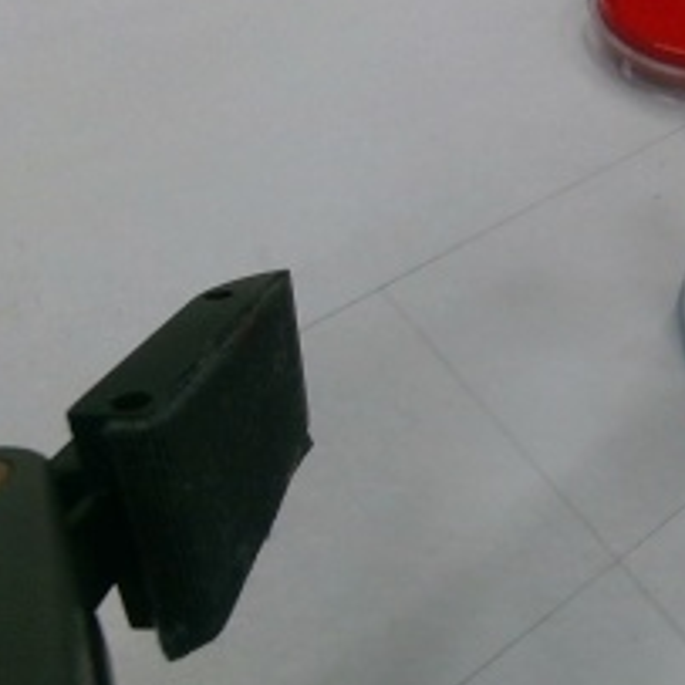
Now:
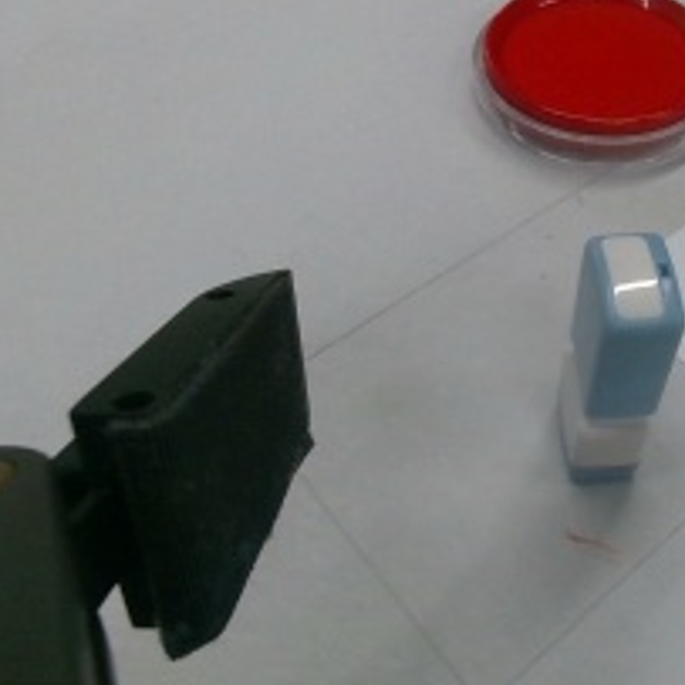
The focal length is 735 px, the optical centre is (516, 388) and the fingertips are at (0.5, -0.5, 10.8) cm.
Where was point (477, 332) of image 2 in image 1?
[596, 241]
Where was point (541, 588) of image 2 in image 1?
[668, 460]
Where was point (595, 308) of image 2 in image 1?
out of view
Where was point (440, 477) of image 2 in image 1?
[567, 361]
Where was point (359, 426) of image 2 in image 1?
[488, 315]
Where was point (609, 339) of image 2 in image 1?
out of view
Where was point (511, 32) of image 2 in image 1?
out of view
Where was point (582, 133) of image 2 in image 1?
out of view
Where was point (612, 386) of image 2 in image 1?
out of view
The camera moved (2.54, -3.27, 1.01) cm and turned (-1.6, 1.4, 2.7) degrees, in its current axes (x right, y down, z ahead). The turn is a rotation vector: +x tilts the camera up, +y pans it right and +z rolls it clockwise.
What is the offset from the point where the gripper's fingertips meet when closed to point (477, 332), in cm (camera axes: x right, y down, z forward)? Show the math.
In image 1: (596, 241)
Lens distortion: small
With the camera's turn undone = (596, 241) rotated by (1.6, -1.4, -2.7) degrees = (571, 217)
Shift in y = 217 - 332 = -115 px
Pixels from centre = 217 - 388 = -171 px
Depth = (focal length * move down - pixels from centre * move ahead) / shift = (735 * (-3.27) - (-171) * 1.01) / (-115) = (-2403.45 - (-172.71)) / (-115) = -2230.74 / (-115) = 19.4 cm
Right of the camera = (x - centre x) * depth / focal length = (477 - 516) * 19.4 / 735 = -1.0 cm
Down from the camera = (y - centre y) * depth / focal length = (332 - 388) * 19.4 / 735 = -1.5 cm
Offset = (right, down, depth) - fingertips = (-1.0, -1.5, 19.4) - (0.5, -0.5, 10.8) = (-1.5, -1.0, 8.6) cm
Between the fingers? no
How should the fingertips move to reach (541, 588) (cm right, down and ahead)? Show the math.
In image 1: (668, 460)
Lens distortion: small
With the camera's turn undone = (668, 460) rotated by (1.6, -1.4, -2.7) degrees = (652, 432)
Shift in y = 432 - 588 = -156 px
Pixels from centre = 432 - 388 = 44 px
Depth = (focal length * move down - pixels from centre * move ahead) / shift = (735 * (-3.27) - 44 * 1.01) / (-156) = (-2403.45 - 44.44) / (-156) = -2447.89 / (-156) = 15.7 cm
Right of the camera = (x - centre x) * depth / focal length = (541 - 516) * 15.7 / 735 = 0.5 cm
Down from the camera = (y - centre y) * depth / focal length = (588 - 388) * 15.7 / 735 = 4.3 cm
Offset = (right, down, depth) - fingertips = (0.5, 4.3, 15.7) - (0.5, -0.5, 10.8) = (0.0, 4.8, 4.9) cm
Between the fingers? no
